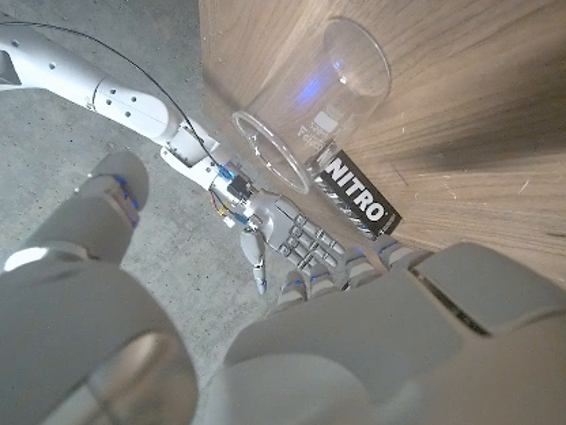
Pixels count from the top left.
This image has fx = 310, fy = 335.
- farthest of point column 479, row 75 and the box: the box
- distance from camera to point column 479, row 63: 15 cm
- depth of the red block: not in the image
